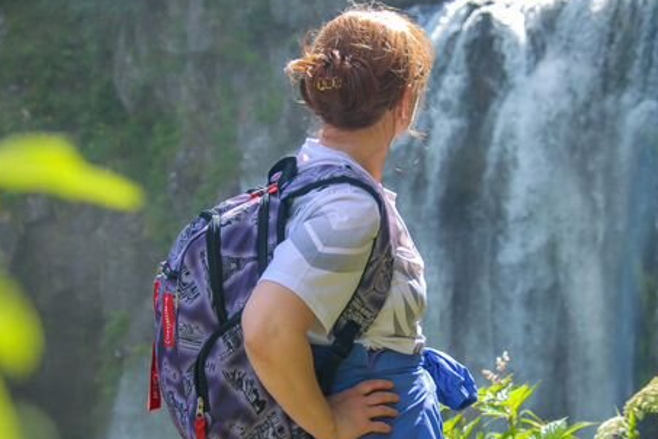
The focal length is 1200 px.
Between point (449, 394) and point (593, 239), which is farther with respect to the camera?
point (593, 239)

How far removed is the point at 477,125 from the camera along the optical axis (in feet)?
41.3

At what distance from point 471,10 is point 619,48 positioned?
76.9 inches

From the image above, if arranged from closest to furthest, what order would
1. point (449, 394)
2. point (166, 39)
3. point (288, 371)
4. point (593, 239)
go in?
point (288, 371)
point (449, 394)
point (593, 239)
point (166, 39)

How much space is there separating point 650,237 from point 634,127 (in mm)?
1104

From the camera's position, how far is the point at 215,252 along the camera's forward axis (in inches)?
80.1

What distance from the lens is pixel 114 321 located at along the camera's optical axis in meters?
16.2

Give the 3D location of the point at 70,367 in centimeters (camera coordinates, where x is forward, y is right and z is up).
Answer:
(1661, -351, -200)

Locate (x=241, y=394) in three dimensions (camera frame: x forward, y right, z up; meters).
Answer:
(1.99, -0.14, -0.29)

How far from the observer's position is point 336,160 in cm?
205

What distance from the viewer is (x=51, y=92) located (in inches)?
681

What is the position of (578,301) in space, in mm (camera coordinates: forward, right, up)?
(11597, 2429, -800)

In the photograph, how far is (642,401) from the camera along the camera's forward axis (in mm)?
2488

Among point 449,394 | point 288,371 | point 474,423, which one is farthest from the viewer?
point 474,423

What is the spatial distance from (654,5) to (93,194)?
11867 mm

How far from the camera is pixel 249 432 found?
201cm

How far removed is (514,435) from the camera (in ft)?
9.07

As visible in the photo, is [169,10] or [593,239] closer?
[593,239]

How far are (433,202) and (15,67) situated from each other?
24.8ft

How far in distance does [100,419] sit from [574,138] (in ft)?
25.5

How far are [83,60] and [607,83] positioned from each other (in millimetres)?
8331

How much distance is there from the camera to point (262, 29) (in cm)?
1555

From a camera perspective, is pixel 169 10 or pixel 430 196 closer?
pixel 430 196
